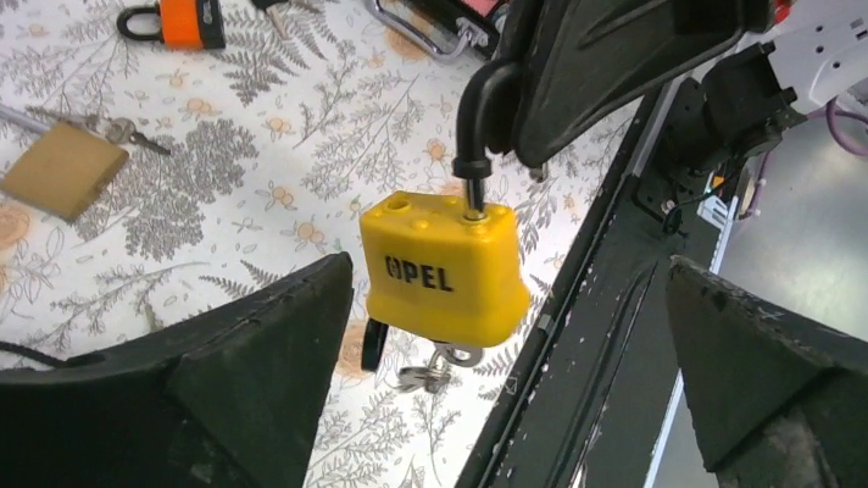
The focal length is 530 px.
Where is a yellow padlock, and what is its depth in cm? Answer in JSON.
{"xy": [445, 269], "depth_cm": 14.1}
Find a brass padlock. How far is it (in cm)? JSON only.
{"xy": [60, 167], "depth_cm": 34.5}
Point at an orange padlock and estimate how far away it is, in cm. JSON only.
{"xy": [189, 21], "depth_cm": 40.8}
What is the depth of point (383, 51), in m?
0.49
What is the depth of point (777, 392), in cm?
8.5
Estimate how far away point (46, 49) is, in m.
0.38
